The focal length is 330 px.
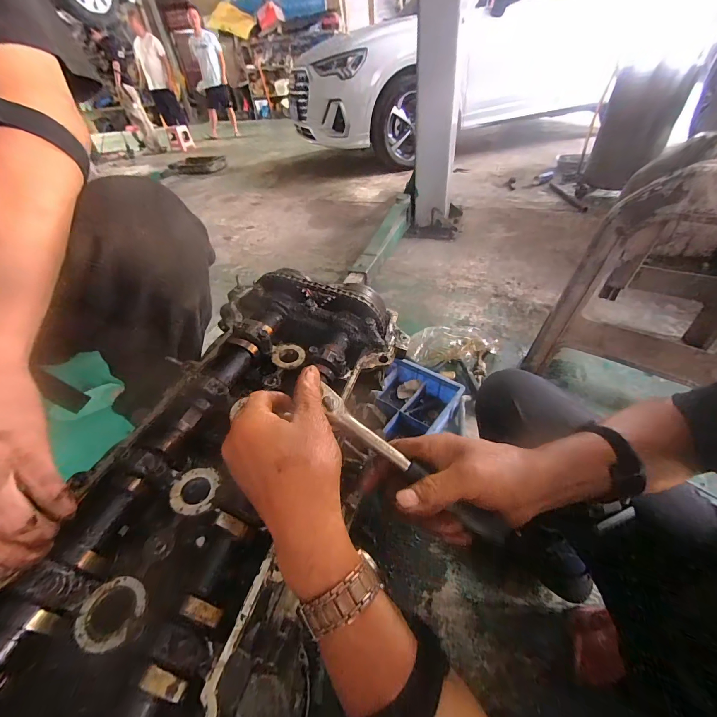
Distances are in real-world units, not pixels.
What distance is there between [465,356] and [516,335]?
10.37 inches

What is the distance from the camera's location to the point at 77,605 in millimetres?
222

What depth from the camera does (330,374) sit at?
37.4 centimetres

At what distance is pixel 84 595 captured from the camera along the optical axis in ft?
0.746

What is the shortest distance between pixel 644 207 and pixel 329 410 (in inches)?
31.85

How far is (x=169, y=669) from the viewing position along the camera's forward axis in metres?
0.197

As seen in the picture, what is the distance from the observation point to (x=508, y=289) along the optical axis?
4.733 ft

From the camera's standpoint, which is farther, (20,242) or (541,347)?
(541,347)

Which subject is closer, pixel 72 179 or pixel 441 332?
pixel 72 179

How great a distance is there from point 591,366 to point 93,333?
1.308 metres

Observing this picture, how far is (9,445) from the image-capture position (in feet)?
0.657

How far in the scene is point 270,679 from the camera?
41.6cm

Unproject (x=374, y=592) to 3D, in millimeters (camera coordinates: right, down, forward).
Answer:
(9, 139, 194)

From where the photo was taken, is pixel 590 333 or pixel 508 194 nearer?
pixel 590 333

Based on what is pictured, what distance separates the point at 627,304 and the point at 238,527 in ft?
5.312

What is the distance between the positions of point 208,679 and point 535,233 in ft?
7.230

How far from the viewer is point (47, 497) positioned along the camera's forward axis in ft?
0.697

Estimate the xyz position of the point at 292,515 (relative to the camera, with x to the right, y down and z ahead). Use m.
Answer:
(-0.040, 0.096, 0.200)

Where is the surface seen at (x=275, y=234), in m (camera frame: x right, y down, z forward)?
(-0.624, -0.928, 2.454)

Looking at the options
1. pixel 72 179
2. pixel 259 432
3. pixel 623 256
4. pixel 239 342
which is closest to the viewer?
pixel 259 432

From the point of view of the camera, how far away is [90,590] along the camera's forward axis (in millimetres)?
230

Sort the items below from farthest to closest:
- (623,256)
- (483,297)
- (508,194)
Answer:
(508,194), (483,297), (623,256)

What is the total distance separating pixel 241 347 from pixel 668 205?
85.1cm
